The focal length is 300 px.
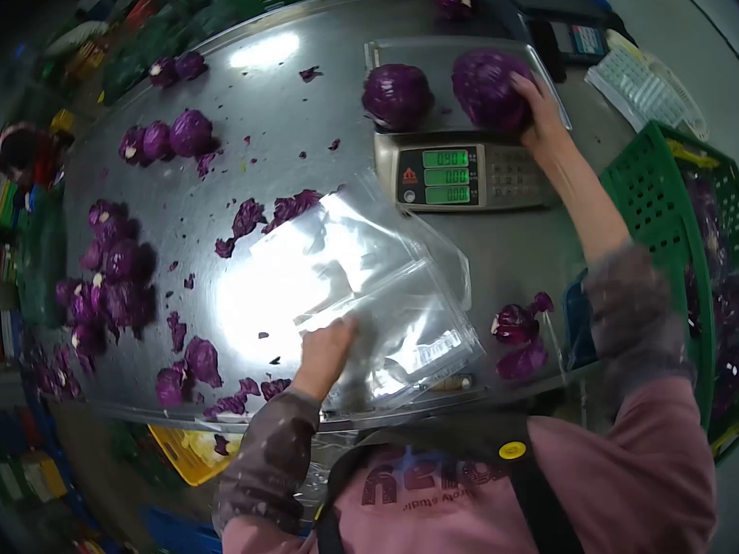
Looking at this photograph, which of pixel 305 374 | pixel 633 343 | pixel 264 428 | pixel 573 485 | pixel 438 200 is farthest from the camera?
pixel 438 200

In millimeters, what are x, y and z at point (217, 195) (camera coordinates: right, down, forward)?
(-328, -175, 562)

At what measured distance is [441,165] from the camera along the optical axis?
44.1cm

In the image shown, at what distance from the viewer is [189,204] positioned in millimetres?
571

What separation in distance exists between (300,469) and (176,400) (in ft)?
1.282

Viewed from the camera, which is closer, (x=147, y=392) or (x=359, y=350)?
(x=359, y=350)

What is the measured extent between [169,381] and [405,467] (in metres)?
0.528

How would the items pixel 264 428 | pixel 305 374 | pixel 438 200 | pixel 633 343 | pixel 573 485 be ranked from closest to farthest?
pixel 573 485, pixel 633 343, pixel 264 428, pixel 305 374, pixel 438 200

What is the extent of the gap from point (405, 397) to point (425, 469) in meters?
0.243

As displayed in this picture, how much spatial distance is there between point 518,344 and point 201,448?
154.1cm

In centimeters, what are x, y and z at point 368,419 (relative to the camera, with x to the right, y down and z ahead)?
(-0.3, 22.9, 43.9)

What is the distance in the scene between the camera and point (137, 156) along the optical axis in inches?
21.99

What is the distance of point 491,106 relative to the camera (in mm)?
271

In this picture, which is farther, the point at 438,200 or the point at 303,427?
the point at 438,200

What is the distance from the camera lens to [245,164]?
560 millimetres

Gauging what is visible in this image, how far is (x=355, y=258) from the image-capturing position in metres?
0.502

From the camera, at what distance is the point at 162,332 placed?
0.551 meters

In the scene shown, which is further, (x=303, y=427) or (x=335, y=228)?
(x=335, y=228)

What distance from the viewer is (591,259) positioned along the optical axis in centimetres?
25.7

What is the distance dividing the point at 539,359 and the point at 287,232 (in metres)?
0.499

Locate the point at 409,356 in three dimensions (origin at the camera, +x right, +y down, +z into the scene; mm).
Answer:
(64, 128, 461)

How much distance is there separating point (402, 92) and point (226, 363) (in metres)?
0.554

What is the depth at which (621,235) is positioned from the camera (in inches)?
8.91
